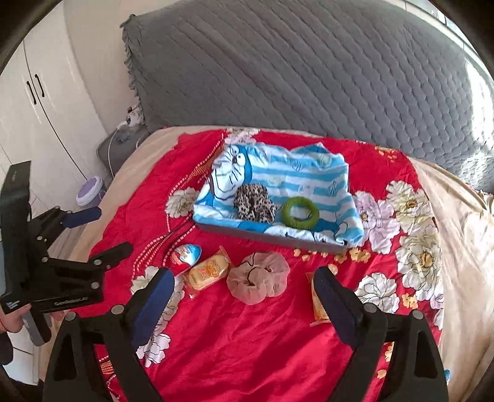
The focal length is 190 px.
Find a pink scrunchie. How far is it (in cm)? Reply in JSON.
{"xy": [261, 275], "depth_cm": 27.2}
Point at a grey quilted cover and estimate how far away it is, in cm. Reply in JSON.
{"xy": [210, 66], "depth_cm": 49.7}
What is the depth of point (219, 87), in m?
0.554
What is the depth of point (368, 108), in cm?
45.1
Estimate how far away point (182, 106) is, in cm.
63.4
